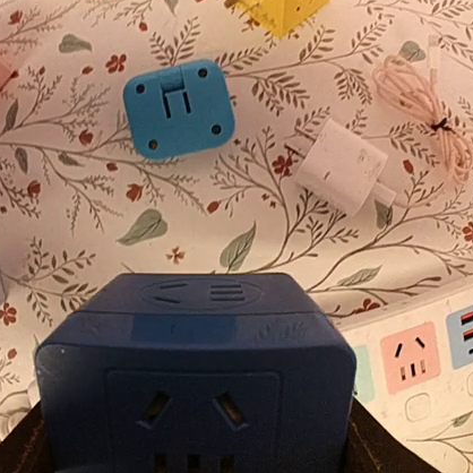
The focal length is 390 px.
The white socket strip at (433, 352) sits 17.4 cm from the camera.
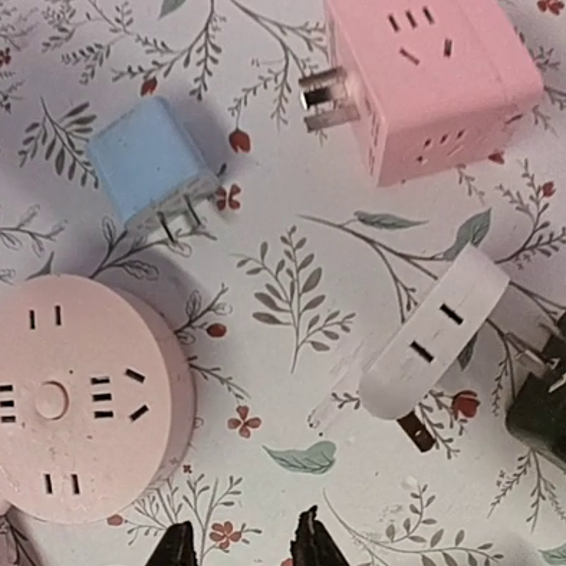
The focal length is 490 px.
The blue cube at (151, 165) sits 18.4 cm from the camera.
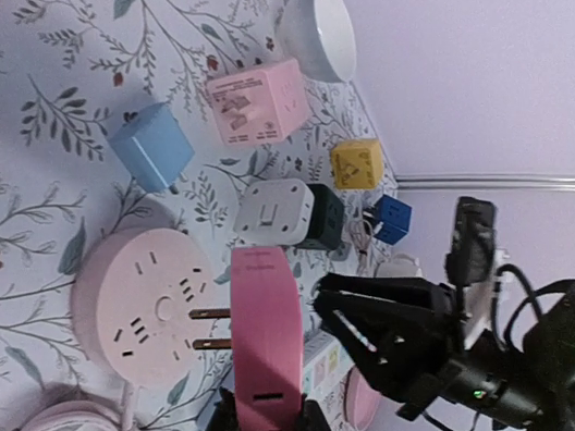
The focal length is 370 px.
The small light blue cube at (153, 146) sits 21.3 cm from the camera.
